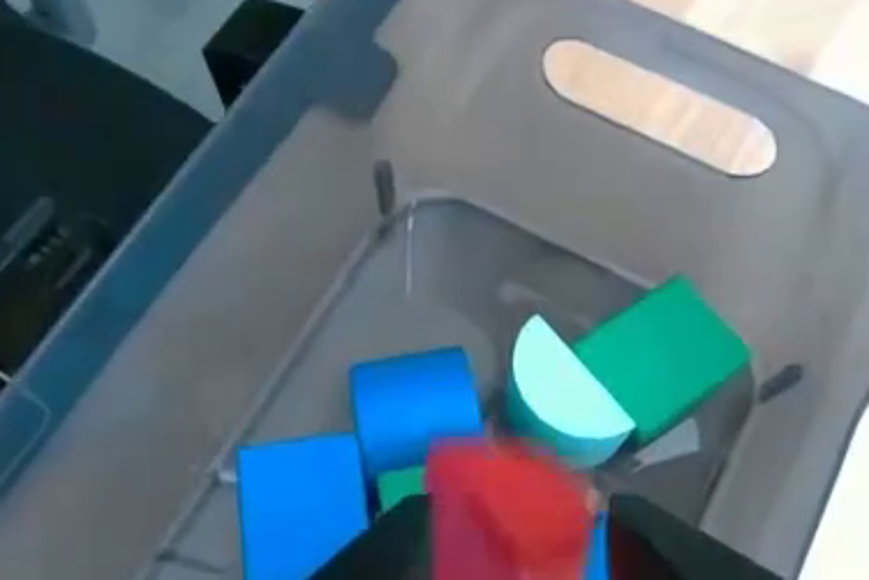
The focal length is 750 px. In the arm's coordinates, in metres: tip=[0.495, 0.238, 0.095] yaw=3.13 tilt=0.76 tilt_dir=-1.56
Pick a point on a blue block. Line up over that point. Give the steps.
Blue block: at (412, 389)
Going straight down, the gripper lands at: (520, 533)
Error right in the image ≈ -0.022 m
Error up in the image ≈ 0.045 m
Image right, in the arm's axes = (cos(yaw), sin(yaw)) = (cos(3.13), sin(3.13)) = (-1.000, 0.012)
Image up, in the arm's axes = (-sin(yaw), cos(yaw)) = (-0.012, -1.000)
Move = error right × image right + error up × image up = -0.022 × (-1.000, 0.012) + 0.045 × (-0.012, -1.000) = (0.021, -0.045) m
Target = tip + move = (0.495, 0.238) + (0.021, -0.045) = (0.516, 0.193) m
Length of the move = √(0.021² + (-0.045)²) = 0.050 m
Already lined up (within 0.02 m)? 0.050 ≥ 0.02, so no
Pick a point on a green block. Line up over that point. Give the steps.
Green block: at (664, 352)
Going straight down, the gripper lands at: (520, 533)
Error right in the image ≈ 0.041 m
Error up in the image ≈ 0.057 m
Image right, in the arm's axes = (cos(yaw), sin(yaw)) = (cos(3.13), sin(3.13)) = (-1.000, 0.012)
Image up, in the arm's axes = (-sin(yaw), cos(yaw)) = (-0.012, -1.000)
Move = error right × image right + error up × image up = 0.041 × (-1.000, 0.012) + 0.057 × (-0.012, -1.000) = (-0.042, -0.057) m
Target = tip + move = (0.495, 0.238) + (-0.042, -0.057) = (0.453, 0.181) m
Length of the move = √((-0.042)² + (-0.057)²) = 0.071 m
Already lined up (within 0.02 m)? 0.071 ≥ 0.02, so no
